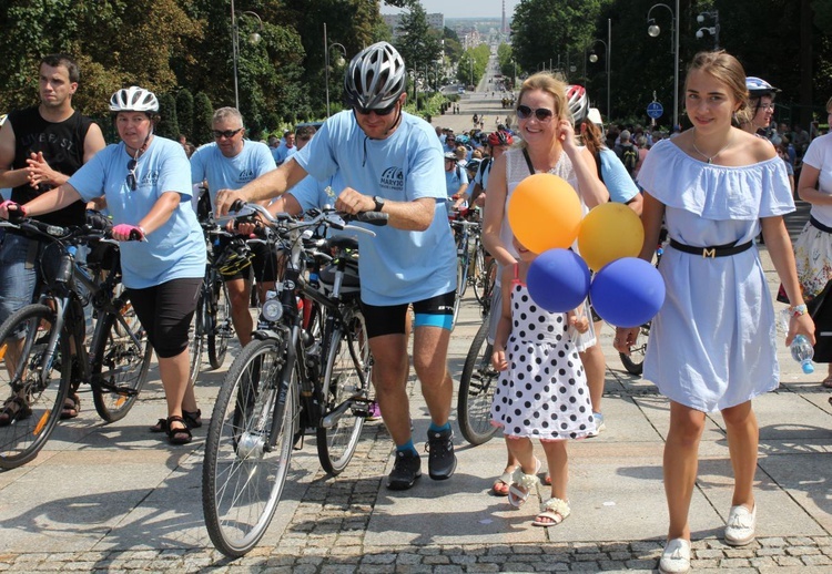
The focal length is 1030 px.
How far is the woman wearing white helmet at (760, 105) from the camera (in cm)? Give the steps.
Edges: (764, 79), (751, 131)
True size ≈ 34.1 cm
Apparent size = √((764 − 751)² + (131 − 79)²) = 54 px
Depth = focal length × true size / apparent size = 1030 × 34.1 / 54 = 650.4 cm
